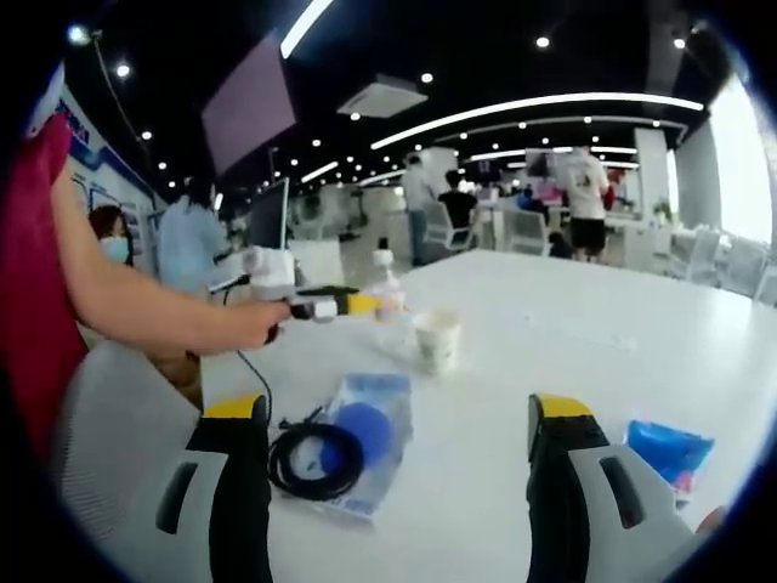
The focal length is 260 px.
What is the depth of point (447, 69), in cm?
241.3
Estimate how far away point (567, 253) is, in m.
2.137
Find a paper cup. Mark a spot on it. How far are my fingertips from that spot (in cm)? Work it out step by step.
Where the fingertips would meet: pixel (415, 391), depth ≈ 12.8 cm
Paper cup: pixel (438, 327), depth ≈ 37.3 cm
Ahead = object depth - fingertip depth = 37.3 - 12.8 = 24.5 cm
Right of the fingertips ≈ 5.5 cm
Down from the fingertips ≈ 0.5 cm
Distance = √(ahead² + right² + down²) = √(24.5² + 5.5² + 0.5²) = 25.1 cm
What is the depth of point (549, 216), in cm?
216.5
